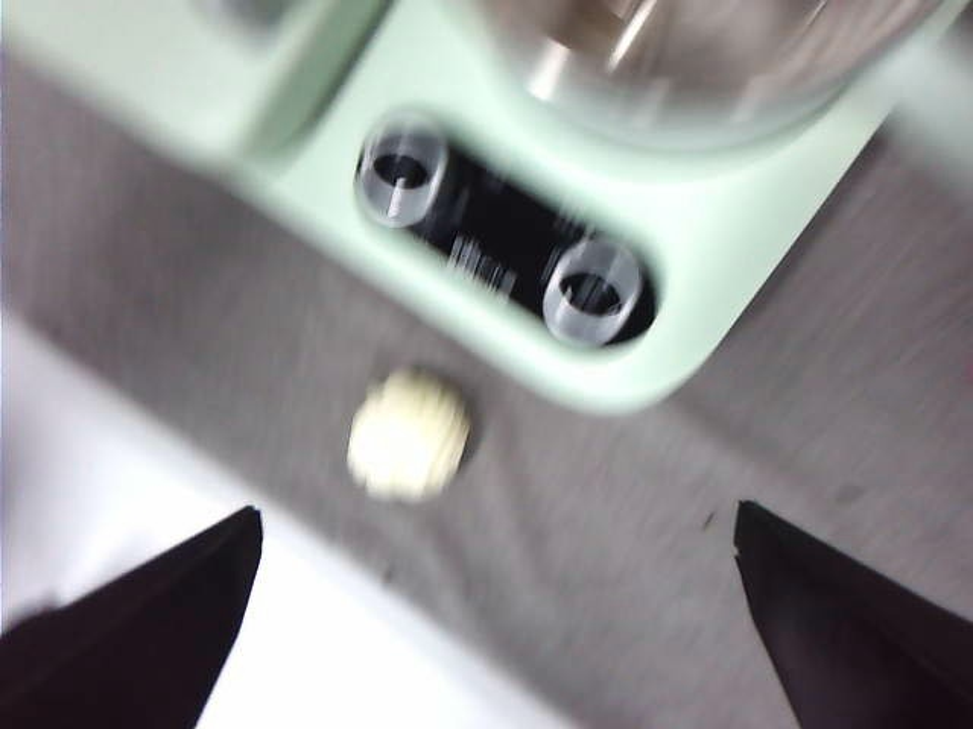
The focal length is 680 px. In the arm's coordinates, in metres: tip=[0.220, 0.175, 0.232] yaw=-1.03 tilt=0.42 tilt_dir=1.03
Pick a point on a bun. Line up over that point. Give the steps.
Bun: at (408, 435)
Going straight down, the gripper lands at: (587, 425)
Offset right in the image ≈ -0.080 m
Offset up in the image ≈ -0.005 m
Image right, in the arm's axes = (cos(yaw), sin(yaw)) = (cos(-1.03), sin(-1.03)) = (0.515, -0.857)
Image up, in the arm's axes = (-sin(yaw), cos(yaw)) = (0.857, 0.515)
Move = offset right · image right + offset up · image up = -0.080 · (0.515, -0.857) + (-0.005) · (0.857, 0.515) = (-0.045, 0.066) m
Goal = tip + move = (0.220, 0.175) + (-0.045, 0.066) = (0.175, 0.241) m
Length of the move = √((-0.045)² + 0.066²) = 0.080 m
Lined up to begin with (within 0.02 m)? 0.080 ≥ 0.02, so no
